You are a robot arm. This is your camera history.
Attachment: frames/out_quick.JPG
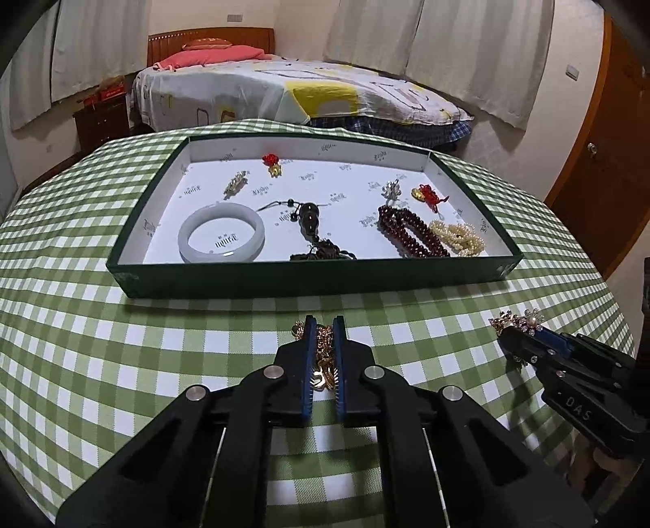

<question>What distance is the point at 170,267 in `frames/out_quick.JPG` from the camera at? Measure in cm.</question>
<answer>About 11.7 cm</answer>
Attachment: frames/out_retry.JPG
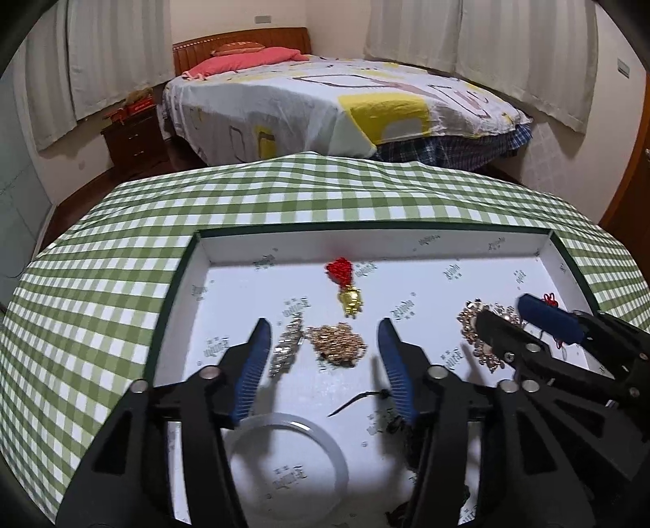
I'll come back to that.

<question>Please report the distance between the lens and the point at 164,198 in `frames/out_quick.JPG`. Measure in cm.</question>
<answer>About 19.5 cm</answer>
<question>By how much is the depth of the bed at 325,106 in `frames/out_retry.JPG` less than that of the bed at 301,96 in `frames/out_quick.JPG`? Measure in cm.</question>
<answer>10.7 cm</answer>
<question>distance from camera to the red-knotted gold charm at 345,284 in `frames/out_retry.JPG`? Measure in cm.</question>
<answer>About 17.3 cm</answer>
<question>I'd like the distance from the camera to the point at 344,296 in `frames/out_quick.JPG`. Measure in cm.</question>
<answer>About 16.6 cm</answer>
